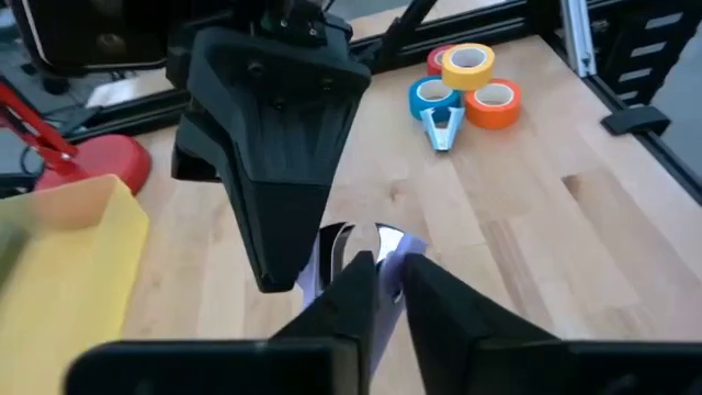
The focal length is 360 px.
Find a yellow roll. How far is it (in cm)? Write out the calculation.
Pixel: (468, 58)
Endpoints: (442, 67), (491, 67)
Size in the image = 491 - 442 = 49 px
Actual size: about 5.5 cm
Distance from the camera = focal length * actual size / size in the image = 360 * 5.5 / 49 = 40.4 cm
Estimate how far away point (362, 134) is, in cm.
44.7
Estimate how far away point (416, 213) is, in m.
0.361
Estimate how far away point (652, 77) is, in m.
0.568
